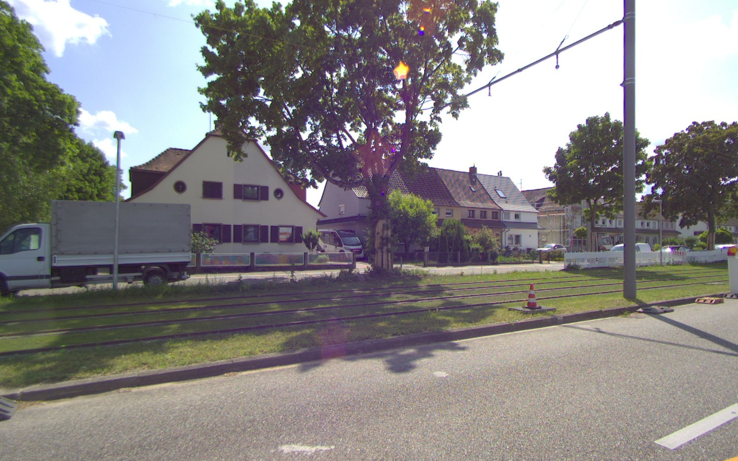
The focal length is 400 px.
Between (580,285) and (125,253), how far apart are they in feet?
50.4

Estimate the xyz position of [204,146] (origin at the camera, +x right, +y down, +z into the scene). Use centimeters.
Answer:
(-1107, -547, 2700)

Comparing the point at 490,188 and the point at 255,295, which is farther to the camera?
the point at 490,188

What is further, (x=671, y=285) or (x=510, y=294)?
(x=671, y=285)

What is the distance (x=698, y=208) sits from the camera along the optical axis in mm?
35930

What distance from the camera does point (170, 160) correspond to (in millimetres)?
28375

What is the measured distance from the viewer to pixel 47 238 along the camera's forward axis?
1179 cm

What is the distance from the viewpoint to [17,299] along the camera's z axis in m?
9.92

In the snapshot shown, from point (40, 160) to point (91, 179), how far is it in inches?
1185

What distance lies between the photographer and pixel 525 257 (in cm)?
3440

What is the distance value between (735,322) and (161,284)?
1380cm

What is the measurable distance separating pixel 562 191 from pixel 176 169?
2550cm

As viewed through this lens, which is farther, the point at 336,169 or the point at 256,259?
the point at 256,259

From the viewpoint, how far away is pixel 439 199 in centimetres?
4296

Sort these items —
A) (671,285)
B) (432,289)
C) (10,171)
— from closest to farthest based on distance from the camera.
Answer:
(432,289) → (671,285) → (10,171)

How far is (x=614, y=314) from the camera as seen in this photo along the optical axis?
884 cm

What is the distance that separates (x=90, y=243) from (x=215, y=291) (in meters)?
4.10

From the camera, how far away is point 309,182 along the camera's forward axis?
75.8 ft

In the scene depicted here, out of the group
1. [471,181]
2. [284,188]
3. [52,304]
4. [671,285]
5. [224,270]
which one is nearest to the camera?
[52,304]

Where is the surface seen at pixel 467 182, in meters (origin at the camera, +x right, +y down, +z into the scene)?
(11.97, -5.61, 48.65)

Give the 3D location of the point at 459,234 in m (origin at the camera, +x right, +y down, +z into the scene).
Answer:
(7.04, 0.28, 30.86)

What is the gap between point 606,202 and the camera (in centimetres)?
2722

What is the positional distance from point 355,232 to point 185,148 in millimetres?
15228
